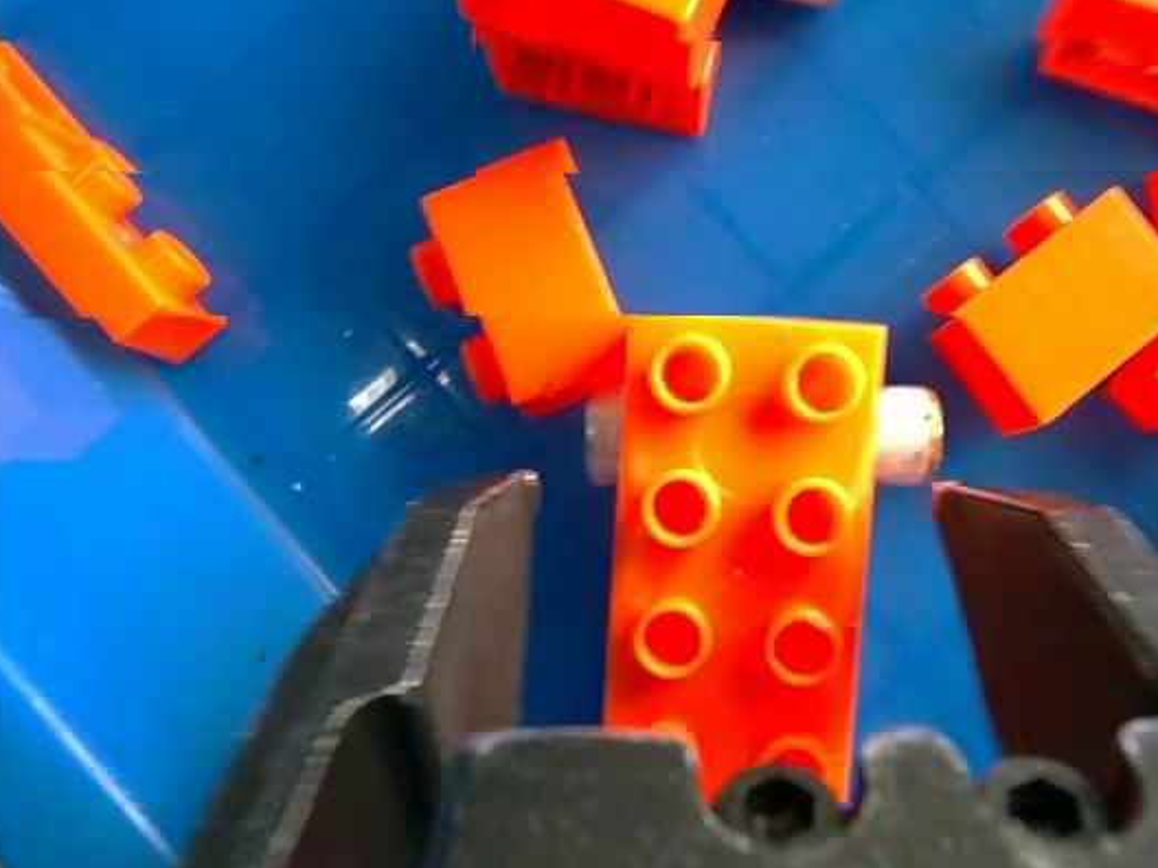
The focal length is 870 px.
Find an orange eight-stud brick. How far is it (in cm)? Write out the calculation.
Position in the image: (744, 531)
Endpoints: (614, 551), (866, 566)
Size in the image = √((866 − 614)² + (566 − 551)²) = 252 px
Real size ≈ 3.1 cm
Distance = focal length × real size ÷ size in the image = 870 × 3.1 ÷ 252 = 10.7 cm
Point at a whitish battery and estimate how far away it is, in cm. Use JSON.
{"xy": [915, 428], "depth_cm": 11.3}
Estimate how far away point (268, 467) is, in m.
0.14
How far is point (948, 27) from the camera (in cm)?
14.4
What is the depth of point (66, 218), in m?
0.12
